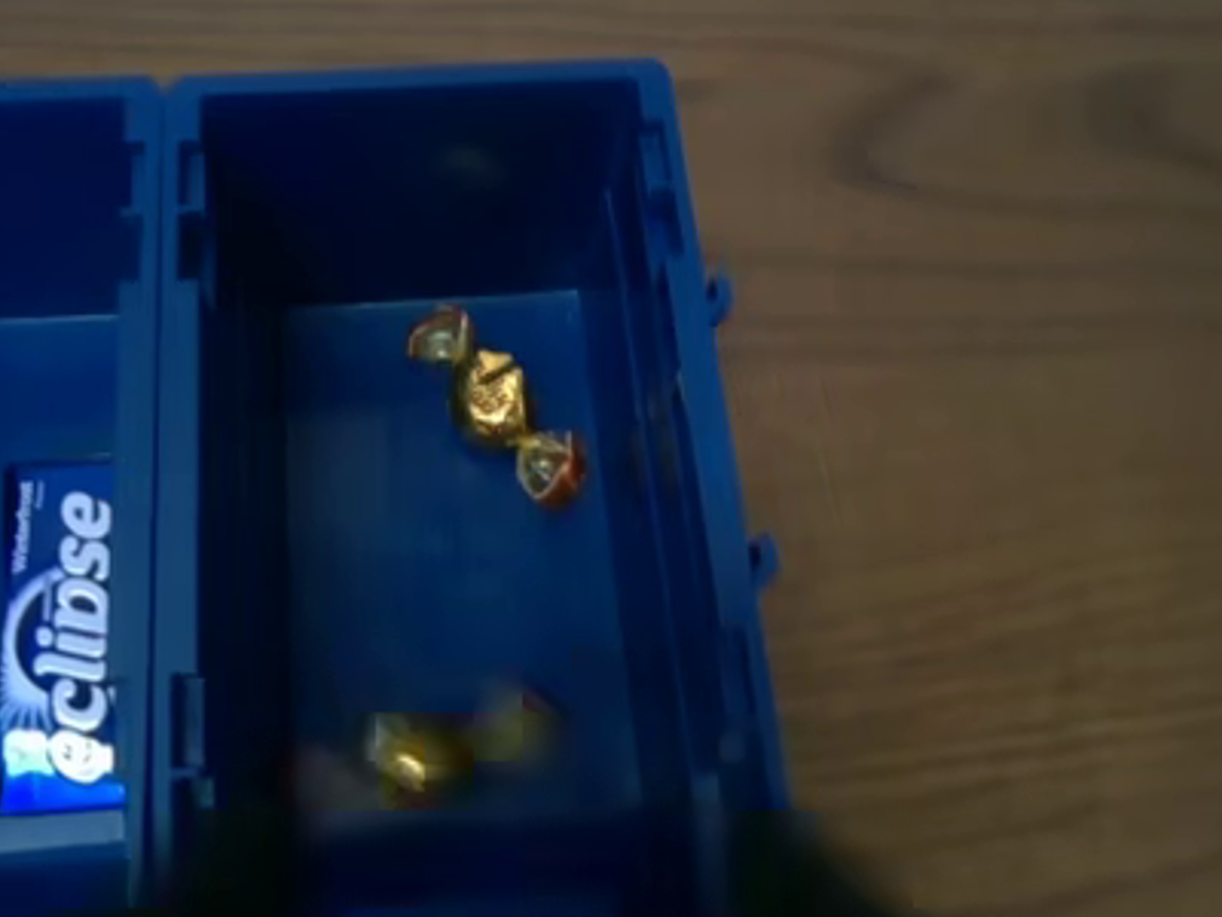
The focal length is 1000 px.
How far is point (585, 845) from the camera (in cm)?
22.1
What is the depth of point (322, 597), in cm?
23.9
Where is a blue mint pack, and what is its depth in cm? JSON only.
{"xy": [56, 683], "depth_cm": 20.2}
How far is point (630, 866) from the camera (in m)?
0.213
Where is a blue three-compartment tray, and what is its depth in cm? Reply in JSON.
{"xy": [84, 267], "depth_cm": 23.6}
